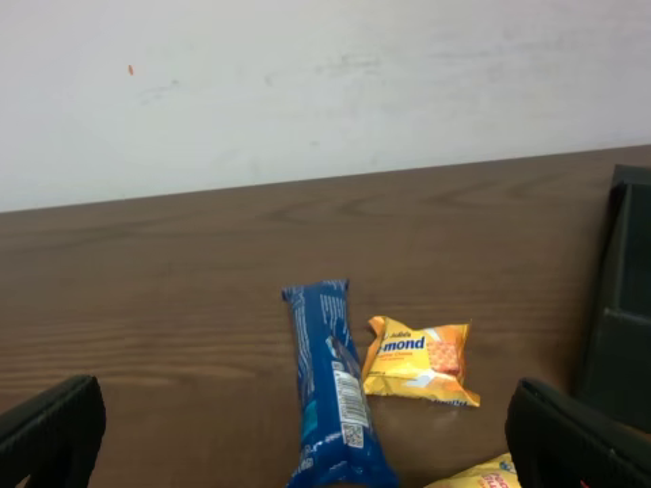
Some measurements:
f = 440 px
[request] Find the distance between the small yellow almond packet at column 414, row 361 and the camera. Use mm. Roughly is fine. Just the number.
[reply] 278
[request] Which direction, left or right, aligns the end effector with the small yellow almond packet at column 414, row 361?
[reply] right
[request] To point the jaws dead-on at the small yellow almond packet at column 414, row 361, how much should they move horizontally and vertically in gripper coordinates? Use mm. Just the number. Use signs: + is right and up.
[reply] [72, -116]
